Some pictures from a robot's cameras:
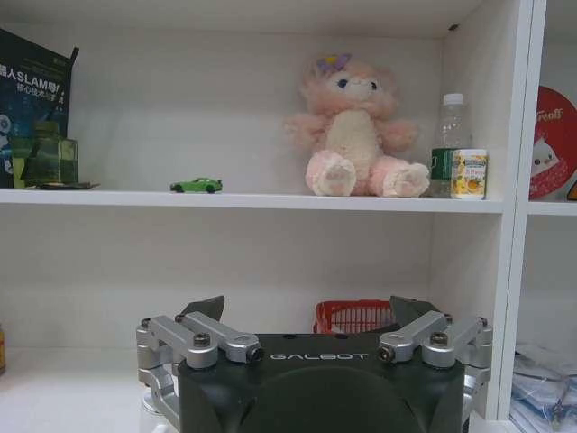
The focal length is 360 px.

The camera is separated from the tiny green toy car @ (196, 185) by 56.1 cm.
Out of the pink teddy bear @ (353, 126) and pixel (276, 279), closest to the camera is the pink teddy bear @ (353, 126).
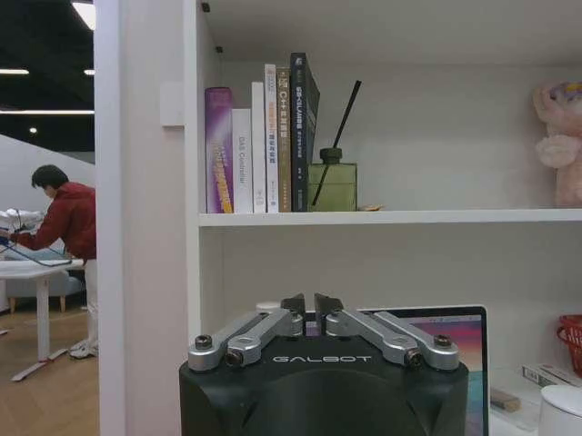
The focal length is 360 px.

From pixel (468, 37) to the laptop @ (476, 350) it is 55.1 cm.
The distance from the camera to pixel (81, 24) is 470.3 cm.
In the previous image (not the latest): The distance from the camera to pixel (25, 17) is 67.3 cm.
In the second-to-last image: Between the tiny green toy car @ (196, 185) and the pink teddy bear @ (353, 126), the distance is 28.9 cm.
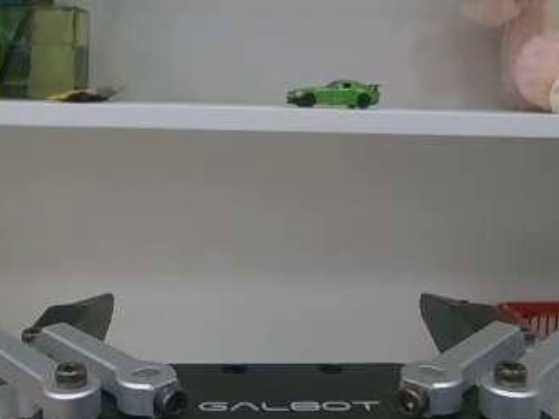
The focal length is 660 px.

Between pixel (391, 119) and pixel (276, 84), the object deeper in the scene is pixel (276, 84).
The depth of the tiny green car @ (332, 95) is 57.2 cm.
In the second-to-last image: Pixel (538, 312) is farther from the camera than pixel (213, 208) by 21.1 cm.
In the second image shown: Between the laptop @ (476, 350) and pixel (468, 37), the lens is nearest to the laptop @ (476, 350).
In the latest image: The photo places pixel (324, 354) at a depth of 80.6 cm.
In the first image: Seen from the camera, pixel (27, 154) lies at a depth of 60.7 cm.
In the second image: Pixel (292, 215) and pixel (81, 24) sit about 566.9 cm from each other.
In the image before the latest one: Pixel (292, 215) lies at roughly 51.7 cm from the camera.
